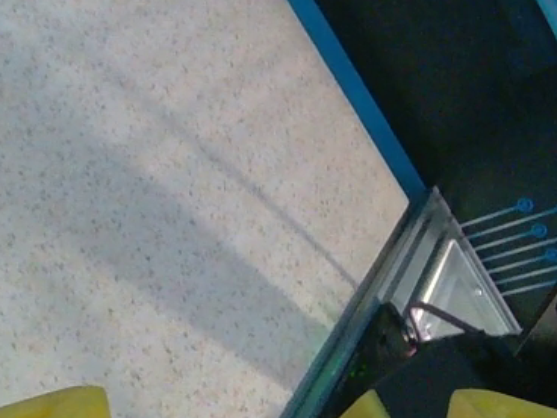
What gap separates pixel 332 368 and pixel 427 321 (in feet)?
0.556

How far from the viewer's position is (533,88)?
2.044 feet

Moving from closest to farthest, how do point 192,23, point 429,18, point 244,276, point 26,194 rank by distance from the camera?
point 26,194, point 244,276, point 192,23, point 429,18

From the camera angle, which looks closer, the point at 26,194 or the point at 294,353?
the point at 26,194

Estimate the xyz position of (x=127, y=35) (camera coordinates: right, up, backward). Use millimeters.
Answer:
(-114, 131, -442)

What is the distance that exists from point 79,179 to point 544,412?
0.340m

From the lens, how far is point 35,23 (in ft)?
1.265

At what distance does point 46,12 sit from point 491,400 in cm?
39.7

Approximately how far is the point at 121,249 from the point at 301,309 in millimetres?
171

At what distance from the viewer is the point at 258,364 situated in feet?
1.426

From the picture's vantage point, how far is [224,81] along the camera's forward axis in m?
0.509

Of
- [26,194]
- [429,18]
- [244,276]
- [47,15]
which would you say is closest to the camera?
[26,194]

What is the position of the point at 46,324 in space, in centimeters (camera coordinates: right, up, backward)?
(-13.1, -6.5, -32.9)

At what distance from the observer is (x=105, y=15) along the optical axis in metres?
0.432

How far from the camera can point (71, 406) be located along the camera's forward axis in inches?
3.16

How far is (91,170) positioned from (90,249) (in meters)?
0.054

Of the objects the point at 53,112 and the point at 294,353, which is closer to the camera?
the point at 53,112

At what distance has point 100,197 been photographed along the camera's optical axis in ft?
1.250

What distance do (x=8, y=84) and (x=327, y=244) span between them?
0.987 ft

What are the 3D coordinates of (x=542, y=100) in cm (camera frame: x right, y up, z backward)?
(28.0, 11.5, -62.4)

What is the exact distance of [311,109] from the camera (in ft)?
1.940

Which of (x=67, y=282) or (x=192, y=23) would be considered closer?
(x=67, y=282)

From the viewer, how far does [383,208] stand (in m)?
0.634
